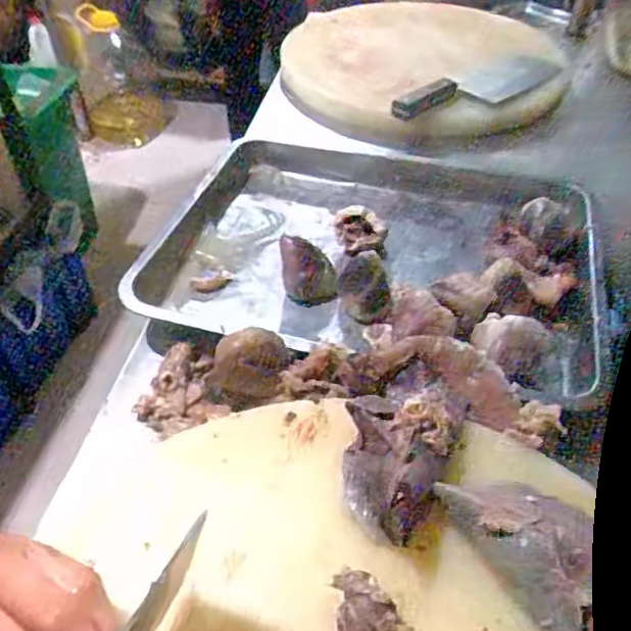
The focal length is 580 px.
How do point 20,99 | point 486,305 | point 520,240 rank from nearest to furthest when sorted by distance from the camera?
point 486,305 < point 520,240 < point 20,99

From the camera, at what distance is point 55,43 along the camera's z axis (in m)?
2.121

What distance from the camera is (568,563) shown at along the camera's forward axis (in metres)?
0.314

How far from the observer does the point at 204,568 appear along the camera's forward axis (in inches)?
13.95

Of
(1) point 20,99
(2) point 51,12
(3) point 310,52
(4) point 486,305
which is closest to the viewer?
(4) point 486,305

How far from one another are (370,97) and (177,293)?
0.442 m

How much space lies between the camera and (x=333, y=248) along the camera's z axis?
643mm

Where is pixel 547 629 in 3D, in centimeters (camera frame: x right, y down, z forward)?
(12.5, 16.9, 31.4)

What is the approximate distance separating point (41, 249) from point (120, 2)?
3.913ft

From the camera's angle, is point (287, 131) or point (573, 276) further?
point (287, 131)

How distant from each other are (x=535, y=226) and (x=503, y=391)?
0.827ft

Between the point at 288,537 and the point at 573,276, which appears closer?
the point at 288,537

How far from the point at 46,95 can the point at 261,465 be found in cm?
154.3

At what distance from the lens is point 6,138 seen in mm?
1392

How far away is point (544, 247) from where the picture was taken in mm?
593

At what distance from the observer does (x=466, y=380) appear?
0.455 meters

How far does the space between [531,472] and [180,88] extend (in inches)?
84.03

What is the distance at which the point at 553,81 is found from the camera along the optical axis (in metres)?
0.883

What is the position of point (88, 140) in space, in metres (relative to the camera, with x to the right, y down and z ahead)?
(-0.909, -0.700, 2.338)

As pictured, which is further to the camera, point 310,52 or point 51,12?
point 51,12

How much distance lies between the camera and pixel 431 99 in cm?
78.7

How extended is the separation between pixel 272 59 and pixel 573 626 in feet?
5.501

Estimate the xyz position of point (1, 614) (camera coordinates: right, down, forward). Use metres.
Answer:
(-0.145, 0.138, 0.269)
